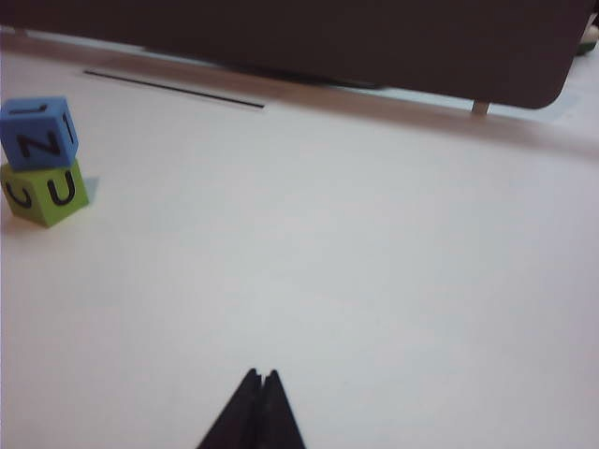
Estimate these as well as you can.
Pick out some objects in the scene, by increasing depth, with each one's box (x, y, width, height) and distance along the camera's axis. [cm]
blue letter block: [0, 97, 79, 74], 37.6 cm
green letter block: [1, 160, 87, 66], 39.6 cm
dark brown panel: [0, 0, 595, 108], 60.3 cm

